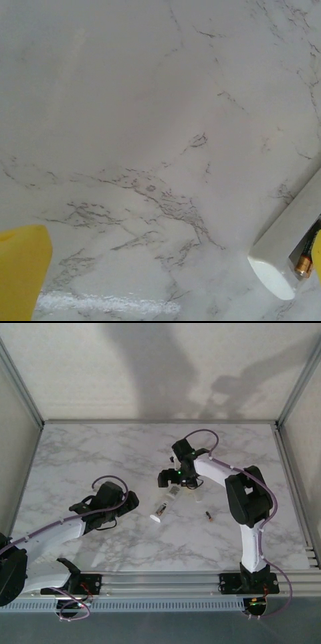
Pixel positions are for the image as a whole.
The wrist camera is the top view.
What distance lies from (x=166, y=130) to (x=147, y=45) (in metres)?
0.052

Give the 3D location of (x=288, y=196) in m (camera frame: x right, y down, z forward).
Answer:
(0.104, 0.029, 0.206)

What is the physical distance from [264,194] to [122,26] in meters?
0.151

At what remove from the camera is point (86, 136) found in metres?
0.145

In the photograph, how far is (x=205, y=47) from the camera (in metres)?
0.171

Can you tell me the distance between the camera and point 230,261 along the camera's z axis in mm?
185

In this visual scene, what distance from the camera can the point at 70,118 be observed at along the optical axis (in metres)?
0.141

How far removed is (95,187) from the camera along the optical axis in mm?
148

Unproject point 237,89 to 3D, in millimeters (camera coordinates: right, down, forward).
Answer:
(54, -51, 182)

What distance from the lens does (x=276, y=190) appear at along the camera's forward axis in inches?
7.89

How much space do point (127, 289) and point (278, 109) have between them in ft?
0.546

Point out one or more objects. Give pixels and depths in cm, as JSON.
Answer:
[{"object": "remote control", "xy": [314, 207], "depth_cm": 19.5}]

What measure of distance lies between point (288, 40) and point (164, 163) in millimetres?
143

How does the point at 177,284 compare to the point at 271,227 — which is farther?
the point at 271,227

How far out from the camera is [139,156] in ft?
0.515

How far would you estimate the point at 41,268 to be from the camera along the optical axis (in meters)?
0.093

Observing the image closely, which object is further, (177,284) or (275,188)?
(275,188)

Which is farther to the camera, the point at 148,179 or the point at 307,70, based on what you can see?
the point at 307,70
